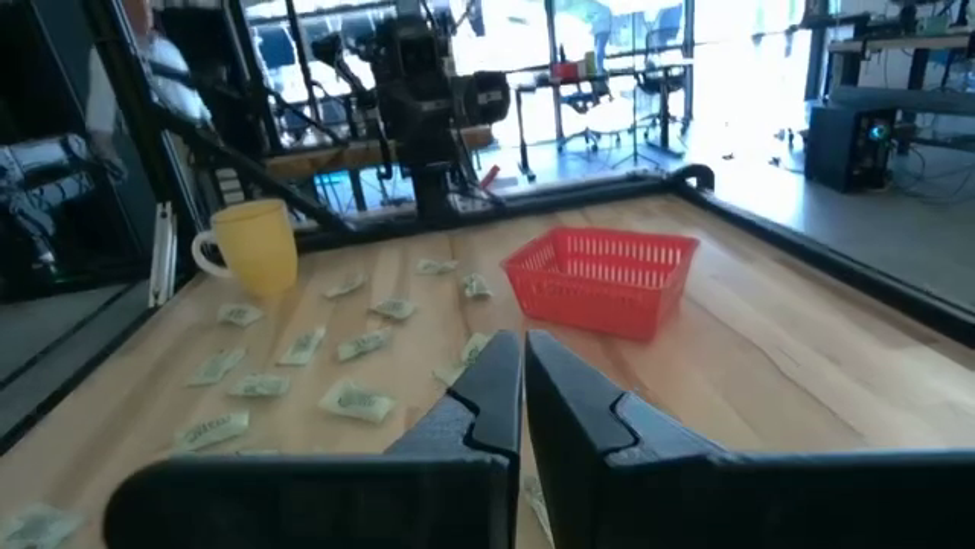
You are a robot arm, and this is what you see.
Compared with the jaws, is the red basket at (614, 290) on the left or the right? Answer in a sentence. The red basket at (614, 290) lies to the gripper's right.
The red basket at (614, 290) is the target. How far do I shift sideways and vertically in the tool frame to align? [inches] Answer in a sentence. In the gripper's own frame, pointing the fingers straight at the red basket at (614, 290) calls for a shift of 4 in to the right and 4 in down.
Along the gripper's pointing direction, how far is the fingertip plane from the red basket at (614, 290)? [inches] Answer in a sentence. Along where the gripper points, the separation between its tips and the red basket at (614, 290) is 10 in.
